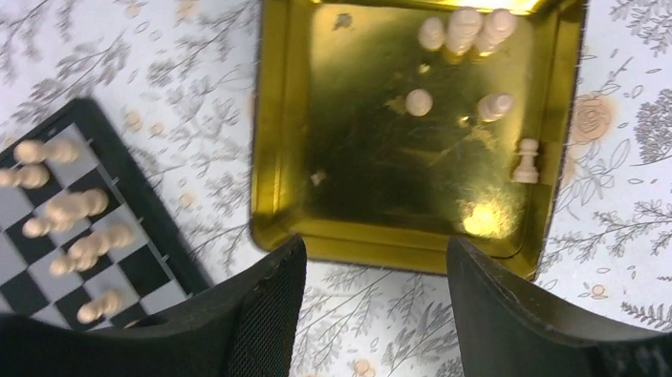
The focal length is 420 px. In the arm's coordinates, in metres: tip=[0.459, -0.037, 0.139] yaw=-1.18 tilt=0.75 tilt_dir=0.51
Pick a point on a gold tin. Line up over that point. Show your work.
Gold tin: pixel (379, 181)
Spot straight below the gripper: (400, 198)
Error right in the picture ≈ -0.014 m
Error up in the picture ≈ 0.011 m
Picture right, in the arm's axes = (cos(yaw), sin(yaw)) = (cos(-1.18), sin(-1.18)) = (0.381, -0.925)
Picture up, in the arm's axes = (-sin(yaw), cos(yaw)) = (0.925, 0.381)
Move = error right * picture right + error up * picture up = -0.014 * (0.381, -0.925) + 0.011 * (0.925, 0.381) = (0.005, 0.017) m
Target = tip + move = (0.459, -0.037) + (0.005, 0.017) = (0.464, -0.020) m
Length of the move = sqrt(0.005^2 + 0.017^2) = 0.018 m
Already lined up (within 0.02 m)? 0.018 < 0.02, so yes
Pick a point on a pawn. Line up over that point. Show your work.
Pawn: pixel (526, 173)
Spot straight below the gripper: (400, 198)
Error right in the picture ≈ 0.079 m
Error up in the picture ≈ 0.018 m
Picture right, in the arm's axes = (cos(yaw), sin(yaw)) = (cos(-1.18), sin(-1.18)) = (0.381, -0.925)
Picture up, in the arm's axes = (-sin(yaw), cos(yaw)) = (0.925, 0.381)
Move = error right * picture right + error up * picture up = 0.079 * (0.381, -0.925) + 0.018 * (0.925, 0.381) = (0.047, -0.066) m
Target = tip + move = (0.459, -0.037) + (0.047, -0.066) = (0.506, -0.103) m
Length of the move = sqrt(0.047^2 + (-0.066)^2) = 0.081 m
Already lined up (within 0.02 m)? 0.081 >= 0.02, so no
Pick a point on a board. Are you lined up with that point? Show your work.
Board: pixel (148, 270)
Spot straight below the gripper: (400, 198)
Error right in the picture ≈ -0.177 m
Error up in the picture ≈ -0.051 m
Picture right, in the arm's axes = (cos(yaw), sin(yaw)) = (cos(-1.18), sin(-1.18)) = (0.381, -0.925)
Picture up, in the arm's axes = (-sin(yaw), cos(yaw)) = (0.925, 0.381)
Move = error right * picture right + error up * picture up = -0.177 * (0.381, -0.925) + (-0.051) * (0.925, 0.381) = (-0.115, 0.144) m
Target = tip + move = (0.459, -0.037) + (-0.115, 0.144) = (0.344, 0.107) m
Length of the move = sqrt((-0.115)^2 + 0.144^2) = 0.184 m
Lined up (within 0.02 m)? 0.184 >= 0.02, so no
